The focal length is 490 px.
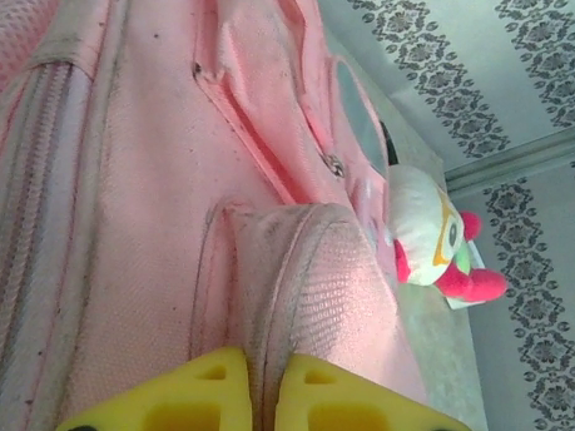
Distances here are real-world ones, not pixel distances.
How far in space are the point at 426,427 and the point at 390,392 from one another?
10 mm

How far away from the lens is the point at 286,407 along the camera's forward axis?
7.1 cm

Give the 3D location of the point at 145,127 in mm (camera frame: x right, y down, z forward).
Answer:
(-35, -22, 120)

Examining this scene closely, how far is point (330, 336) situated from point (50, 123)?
7.5 cm

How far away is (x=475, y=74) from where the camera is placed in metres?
0.679

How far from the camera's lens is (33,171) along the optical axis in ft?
0.328

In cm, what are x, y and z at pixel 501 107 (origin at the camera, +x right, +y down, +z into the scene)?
(31.3, -15.9, 73.1)

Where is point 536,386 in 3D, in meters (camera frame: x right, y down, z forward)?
(0.329, 0.226, 0.675)

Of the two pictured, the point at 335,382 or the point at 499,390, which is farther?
the point at 499,390

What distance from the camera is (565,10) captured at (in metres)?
0.593

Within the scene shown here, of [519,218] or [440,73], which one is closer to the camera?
[440,73]

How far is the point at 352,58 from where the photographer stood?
2.072ft

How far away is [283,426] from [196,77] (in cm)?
10.2

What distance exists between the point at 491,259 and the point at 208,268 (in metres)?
0.753

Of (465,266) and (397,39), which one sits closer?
(465,266)

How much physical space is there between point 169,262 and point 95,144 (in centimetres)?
3.2

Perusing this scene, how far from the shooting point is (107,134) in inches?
4.41

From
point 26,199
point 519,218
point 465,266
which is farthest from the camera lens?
point 519,218

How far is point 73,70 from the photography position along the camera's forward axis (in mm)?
111

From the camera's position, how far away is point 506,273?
2.499ft

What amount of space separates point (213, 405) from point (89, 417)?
17 mm

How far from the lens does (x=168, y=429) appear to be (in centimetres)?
7.3

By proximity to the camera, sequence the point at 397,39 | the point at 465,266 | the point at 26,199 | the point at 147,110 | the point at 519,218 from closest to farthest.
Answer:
the point at 26,199 → the point at 147,110 → the point at 465,266 → the point at 397,39 → the point at 519,218
